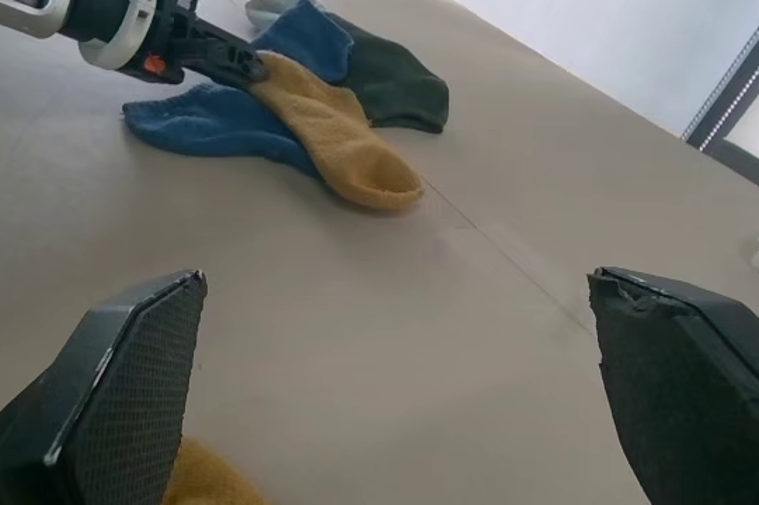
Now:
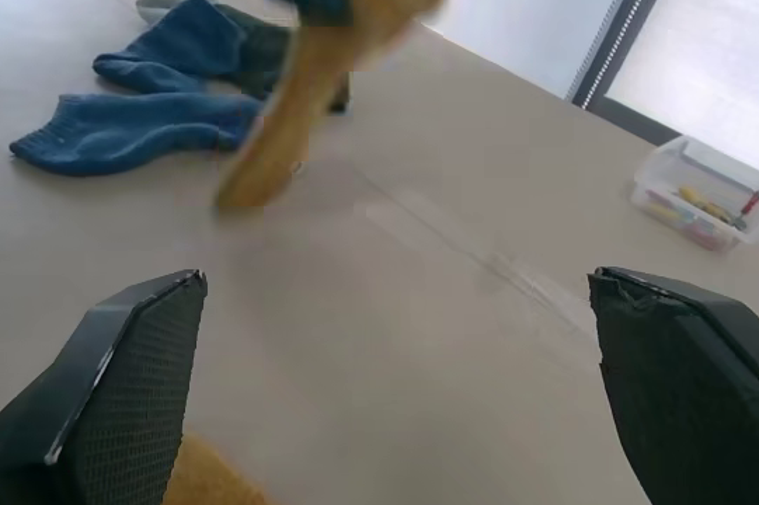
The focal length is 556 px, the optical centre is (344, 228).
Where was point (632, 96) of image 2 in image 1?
[756, 141]
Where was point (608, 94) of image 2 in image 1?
[728, 137]
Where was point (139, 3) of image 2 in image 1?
[248, 6]
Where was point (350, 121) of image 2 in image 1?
[446, 143]
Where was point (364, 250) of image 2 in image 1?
[447, 283]
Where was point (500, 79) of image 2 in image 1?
[610, 112]
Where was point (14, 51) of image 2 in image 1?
hidden
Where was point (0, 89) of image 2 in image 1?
[111, 79]
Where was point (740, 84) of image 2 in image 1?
out of view
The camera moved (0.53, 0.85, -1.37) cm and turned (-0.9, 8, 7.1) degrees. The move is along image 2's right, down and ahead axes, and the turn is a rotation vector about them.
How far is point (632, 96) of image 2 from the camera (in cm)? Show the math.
Match in image 1: (756, 141)
Lens distortion: small
Corrected for the turn = (756, 141) rotated by (0.9, -8, -7.1) degrees = (635, 98)
Disparity in x = 635 − 632 = 3 px, too small to triangulate
Depth by eye ≈ 81.5 cm
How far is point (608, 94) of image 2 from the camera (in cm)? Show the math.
Match in image 1: (728, 137)
Lens distortion: small
Corrected for the turn = (728, 137) rotated by (0.9, -8, -7.1) degrees = (611, 97)
Disparity in x = 611 − 608 = 3 px, too small to triangulate
Depth by eye ≈ 83.4 cm
